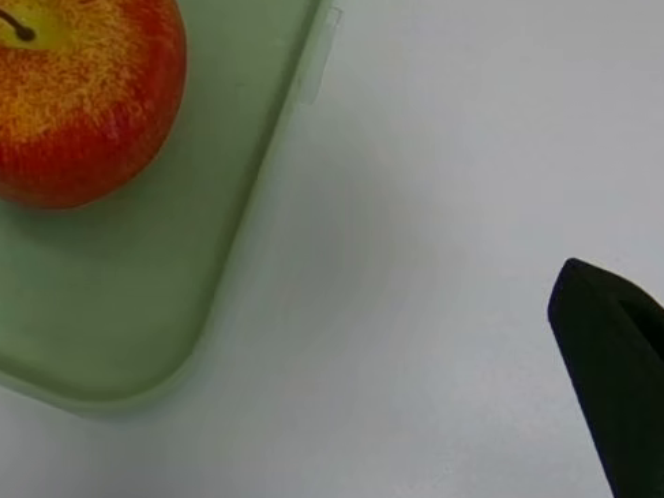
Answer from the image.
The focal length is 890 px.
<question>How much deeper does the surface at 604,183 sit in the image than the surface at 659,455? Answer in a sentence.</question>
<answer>It's 17.7 centimetres deeper.</answer>
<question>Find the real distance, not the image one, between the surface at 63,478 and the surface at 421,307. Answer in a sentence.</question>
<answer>I get 11.8 centimetres.</answer>
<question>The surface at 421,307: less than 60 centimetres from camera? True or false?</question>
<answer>true</answer>
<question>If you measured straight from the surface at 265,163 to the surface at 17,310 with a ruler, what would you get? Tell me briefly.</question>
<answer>About 8.8 centimetres.</answer>
